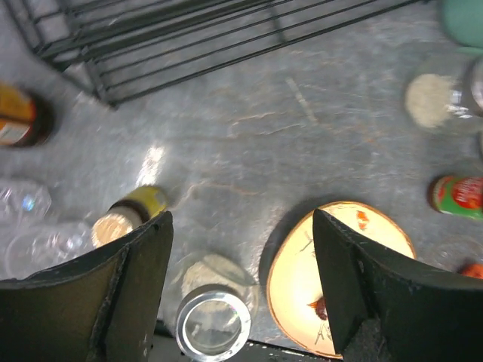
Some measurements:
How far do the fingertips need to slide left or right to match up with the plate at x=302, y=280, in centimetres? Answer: 7 centimetres to the right
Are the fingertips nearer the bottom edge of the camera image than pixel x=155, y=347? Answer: no
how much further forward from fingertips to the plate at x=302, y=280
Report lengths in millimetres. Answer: 65 millimetres
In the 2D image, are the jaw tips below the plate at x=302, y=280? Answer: no
